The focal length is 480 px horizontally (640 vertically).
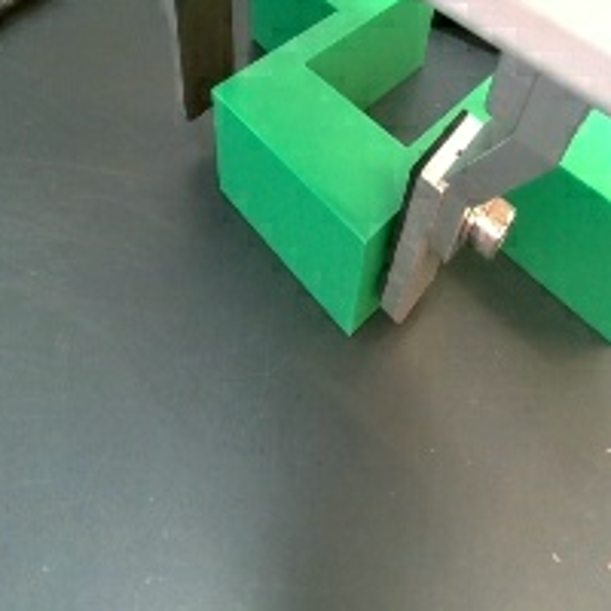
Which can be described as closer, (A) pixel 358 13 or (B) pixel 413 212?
(B) pixel 413 212

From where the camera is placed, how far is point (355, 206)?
0.423 ft

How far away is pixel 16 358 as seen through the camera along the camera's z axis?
0.416ft

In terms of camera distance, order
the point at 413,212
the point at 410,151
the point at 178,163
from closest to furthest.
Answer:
the point at 413,212, the point at 410,151, the point at 178,163

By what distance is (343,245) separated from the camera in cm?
12.8

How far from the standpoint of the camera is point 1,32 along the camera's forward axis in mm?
201

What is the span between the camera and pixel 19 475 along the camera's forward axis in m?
0.11

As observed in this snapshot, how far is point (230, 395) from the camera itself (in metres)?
0.13

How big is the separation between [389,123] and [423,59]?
0.03m

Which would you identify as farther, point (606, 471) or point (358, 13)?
point (358, 13)

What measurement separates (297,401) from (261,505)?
2.3cm

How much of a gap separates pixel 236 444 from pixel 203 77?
0.10 metres

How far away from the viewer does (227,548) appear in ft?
0.36

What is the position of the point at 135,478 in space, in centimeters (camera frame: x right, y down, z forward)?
(-4.1, 3.2, 11.5)

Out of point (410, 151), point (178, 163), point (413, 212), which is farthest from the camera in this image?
point (178, 163)

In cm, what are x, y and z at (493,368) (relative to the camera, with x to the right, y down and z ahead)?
(5.1, 1.3, 13.6)

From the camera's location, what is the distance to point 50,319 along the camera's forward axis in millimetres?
133

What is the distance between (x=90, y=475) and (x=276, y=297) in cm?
6.2

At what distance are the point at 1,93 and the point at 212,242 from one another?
11.0 cm

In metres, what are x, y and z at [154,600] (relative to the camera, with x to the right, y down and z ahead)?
(-0.033, 0.048, 0.103)

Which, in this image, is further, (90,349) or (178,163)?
(178,163)

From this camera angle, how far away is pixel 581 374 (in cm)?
13.7

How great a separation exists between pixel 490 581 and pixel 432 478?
0.065ft
